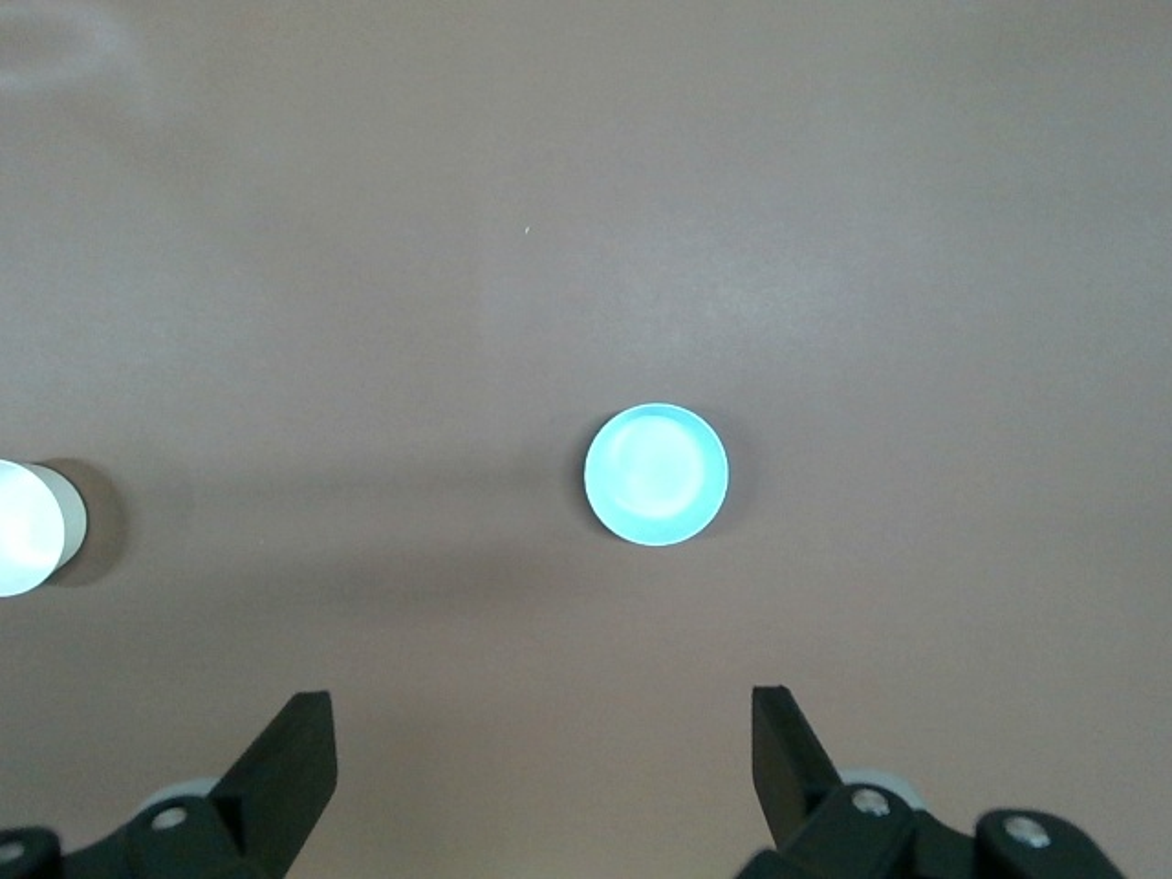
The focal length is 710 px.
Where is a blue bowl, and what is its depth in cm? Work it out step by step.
Location: (656, 462)
Edges: (585, 474), (727, 474)
Size in the image = 727 − 585 = 142 px
True size ≈ 12.2 cm
Distance = focal length × true size ÷ size in the image = 710 × 12.2 ÷ 142 = 61.0 cm
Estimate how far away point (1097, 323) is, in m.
0.61
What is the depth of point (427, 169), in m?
0.61
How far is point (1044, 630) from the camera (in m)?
0.64
